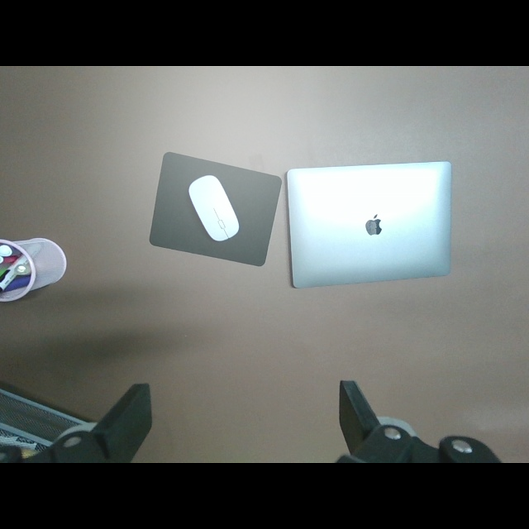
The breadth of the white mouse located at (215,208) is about 2.2 inches.
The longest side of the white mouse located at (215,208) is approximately 4.4 inches.
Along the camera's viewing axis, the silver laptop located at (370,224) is 22.7 inches out.
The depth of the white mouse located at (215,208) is 21.2 inches.
